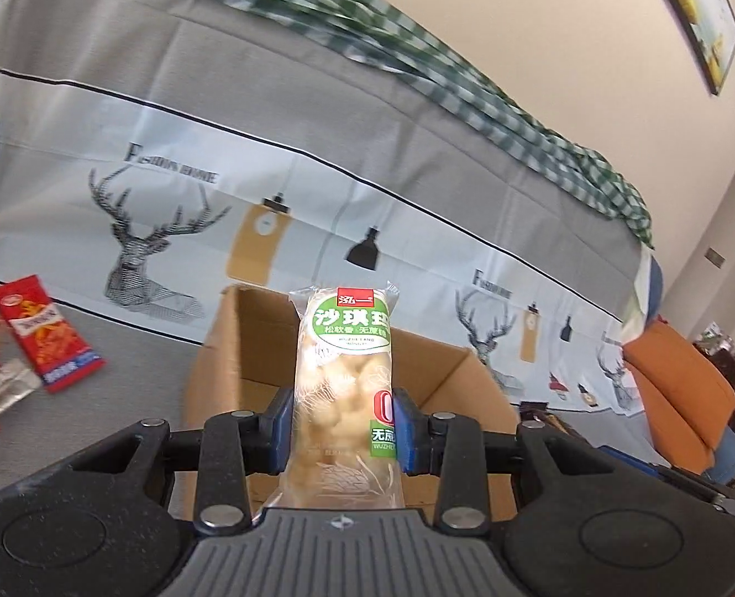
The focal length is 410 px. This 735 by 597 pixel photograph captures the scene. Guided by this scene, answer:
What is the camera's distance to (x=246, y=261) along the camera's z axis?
0.52 metres

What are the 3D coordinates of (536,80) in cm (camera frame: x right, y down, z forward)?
(38.6, -48.6, 77.6)

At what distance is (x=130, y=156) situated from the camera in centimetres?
42.0

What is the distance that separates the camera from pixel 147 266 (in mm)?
447

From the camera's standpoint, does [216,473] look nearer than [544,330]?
Yes

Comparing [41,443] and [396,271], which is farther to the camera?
[396,271]

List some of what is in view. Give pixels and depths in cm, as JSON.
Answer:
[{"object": "upright pastry", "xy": [342, 387], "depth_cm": 14.3}]

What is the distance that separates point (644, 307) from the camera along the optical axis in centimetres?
113.6

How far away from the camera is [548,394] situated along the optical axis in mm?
790

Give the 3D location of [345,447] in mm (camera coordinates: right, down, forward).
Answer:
(-7, 48, 128)

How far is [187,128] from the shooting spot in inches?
17.51

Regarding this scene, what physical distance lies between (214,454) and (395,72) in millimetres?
583

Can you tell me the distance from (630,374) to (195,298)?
1145 millimetres

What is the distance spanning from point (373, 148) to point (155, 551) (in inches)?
22.71

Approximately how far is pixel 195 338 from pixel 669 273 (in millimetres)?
1849

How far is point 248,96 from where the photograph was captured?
46.6 cm

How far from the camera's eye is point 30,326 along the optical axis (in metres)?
0.28

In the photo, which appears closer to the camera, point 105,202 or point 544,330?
point 105,202
